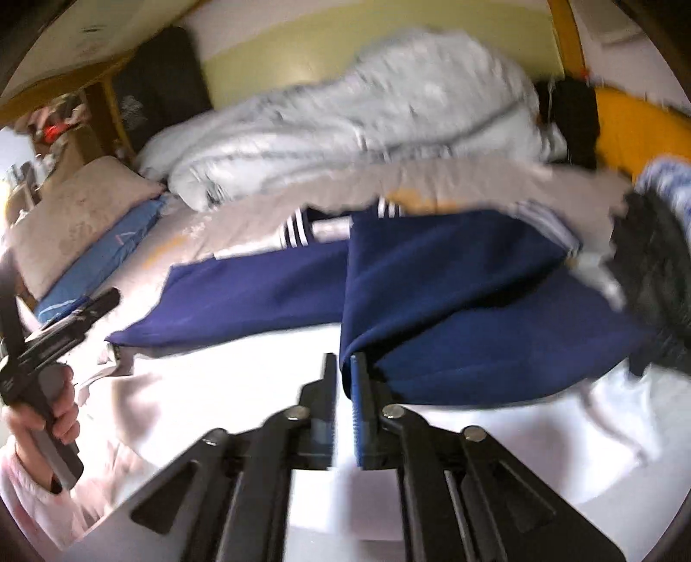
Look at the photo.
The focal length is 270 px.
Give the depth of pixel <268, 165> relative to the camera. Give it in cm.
Approx. 56.5 cm
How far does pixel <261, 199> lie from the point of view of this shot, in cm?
Approx. 58.6 cm
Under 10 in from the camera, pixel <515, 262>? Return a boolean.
True
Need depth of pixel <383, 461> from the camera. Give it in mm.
Approx. 65 mm
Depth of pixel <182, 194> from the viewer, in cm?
Approx. 63.1 cm
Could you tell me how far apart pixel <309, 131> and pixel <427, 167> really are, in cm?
Approx. 28.0 cm
